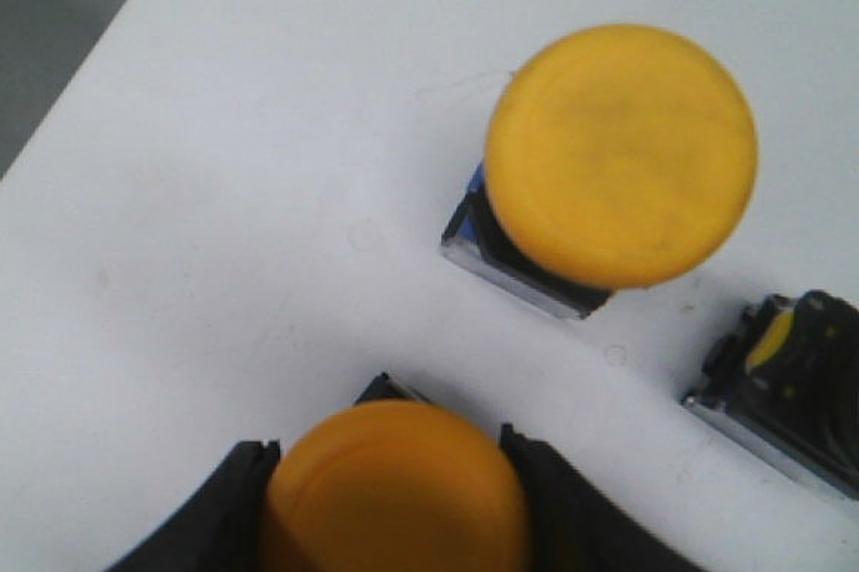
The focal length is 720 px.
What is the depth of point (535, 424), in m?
0.176
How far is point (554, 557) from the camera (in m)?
0.095
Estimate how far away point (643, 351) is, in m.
0.176
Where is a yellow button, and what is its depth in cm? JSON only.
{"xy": [619, 156], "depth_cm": 10.2}
